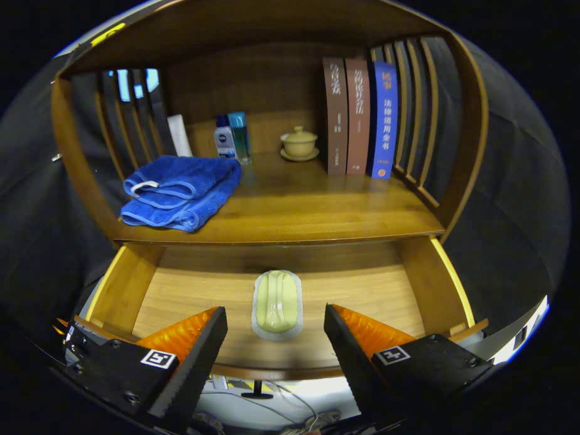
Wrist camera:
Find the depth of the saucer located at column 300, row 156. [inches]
roughly 17.1in
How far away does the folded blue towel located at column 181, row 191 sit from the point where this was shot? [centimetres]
roughly 27.5cm
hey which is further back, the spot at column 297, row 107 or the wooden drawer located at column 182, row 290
the spot at column 297, row 107
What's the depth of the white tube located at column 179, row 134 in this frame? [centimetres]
roughly 39.8cm
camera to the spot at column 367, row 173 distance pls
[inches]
roughly 15.3in
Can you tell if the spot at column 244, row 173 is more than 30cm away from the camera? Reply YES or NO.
YES
